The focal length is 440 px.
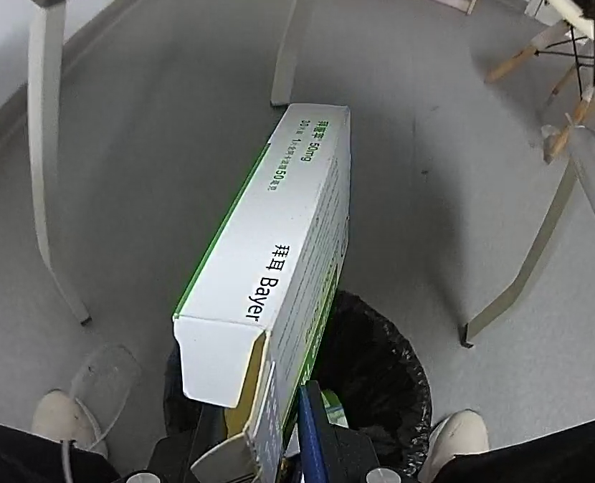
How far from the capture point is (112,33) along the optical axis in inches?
42.99

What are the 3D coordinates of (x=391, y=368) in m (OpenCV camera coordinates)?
(0.097, 0.127, 0.430)

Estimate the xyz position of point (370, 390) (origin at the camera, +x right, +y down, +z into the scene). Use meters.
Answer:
(0.084, 0.166, 0.473)

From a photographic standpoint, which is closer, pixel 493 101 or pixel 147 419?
pixel 147 419

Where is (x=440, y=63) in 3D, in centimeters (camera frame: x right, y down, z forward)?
(46.7, -58.4, 130.0)

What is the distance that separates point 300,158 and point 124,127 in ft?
2.845

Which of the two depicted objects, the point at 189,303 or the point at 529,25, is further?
the point at 529,25

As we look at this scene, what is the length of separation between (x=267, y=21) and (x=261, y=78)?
343 millimetres

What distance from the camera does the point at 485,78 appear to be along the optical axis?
1314mm

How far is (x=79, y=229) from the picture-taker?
0.702 m

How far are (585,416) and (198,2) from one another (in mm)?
1542

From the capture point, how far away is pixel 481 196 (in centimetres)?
93.8

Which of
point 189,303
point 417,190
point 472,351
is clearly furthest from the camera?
point 417,190

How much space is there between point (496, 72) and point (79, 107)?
48.04 inches

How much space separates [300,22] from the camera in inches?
31.55

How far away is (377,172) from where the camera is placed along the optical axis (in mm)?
913

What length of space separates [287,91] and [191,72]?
259mm

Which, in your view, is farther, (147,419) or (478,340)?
(478,340)

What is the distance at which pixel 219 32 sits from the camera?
116.6 cm

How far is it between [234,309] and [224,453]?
0.026m

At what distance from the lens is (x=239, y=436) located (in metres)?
0.071

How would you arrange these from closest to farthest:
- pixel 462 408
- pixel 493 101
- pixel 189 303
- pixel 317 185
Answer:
1. pixel 189 303
2. pixel 317 185
3. pixel 462 408
4. pixel 493 101

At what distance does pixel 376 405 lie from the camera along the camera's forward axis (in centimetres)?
46.0
